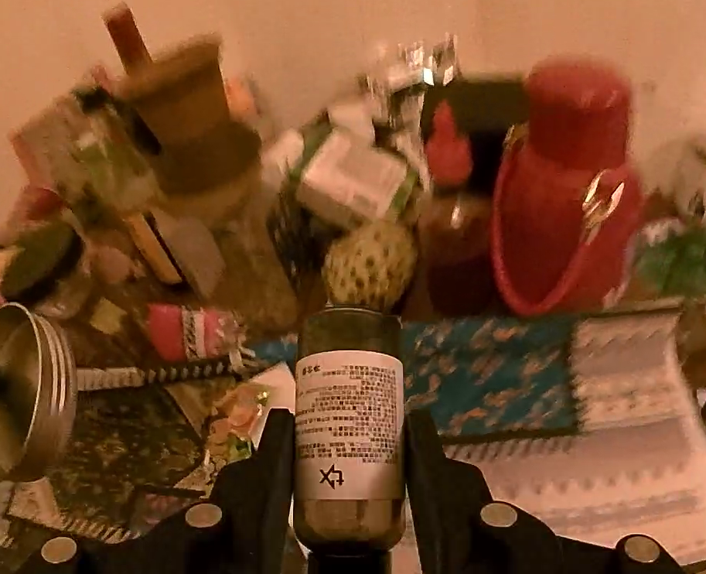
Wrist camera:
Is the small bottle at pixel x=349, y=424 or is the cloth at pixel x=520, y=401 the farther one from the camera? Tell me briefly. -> Looks like the cloth.
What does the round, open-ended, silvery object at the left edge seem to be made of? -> Shiny metal
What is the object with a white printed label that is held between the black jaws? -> It is a small bottle or jar with a dark top.
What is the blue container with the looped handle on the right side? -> It's red, not blue.
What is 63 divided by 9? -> Seven
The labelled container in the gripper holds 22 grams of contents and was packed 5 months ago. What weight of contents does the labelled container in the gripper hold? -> 22 grams
